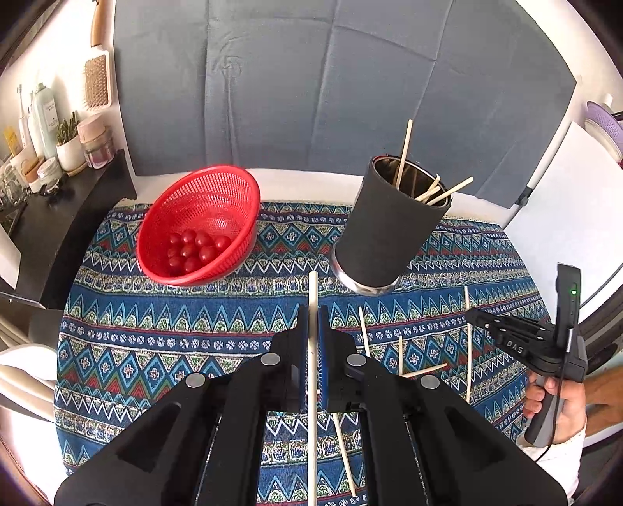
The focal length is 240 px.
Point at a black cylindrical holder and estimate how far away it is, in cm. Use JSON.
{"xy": [388, 227], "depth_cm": 24.8}
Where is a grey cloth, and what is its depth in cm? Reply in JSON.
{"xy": [301, 85], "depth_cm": 33.5}
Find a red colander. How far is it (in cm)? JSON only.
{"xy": [217, 201], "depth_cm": 34.2}
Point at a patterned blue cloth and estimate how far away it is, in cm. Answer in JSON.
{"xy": [132, 336], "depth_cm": 22.5}
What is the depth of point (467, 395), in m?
0.249
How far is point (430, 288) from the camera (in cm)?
36.2
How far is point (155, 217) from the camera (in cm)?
29.0
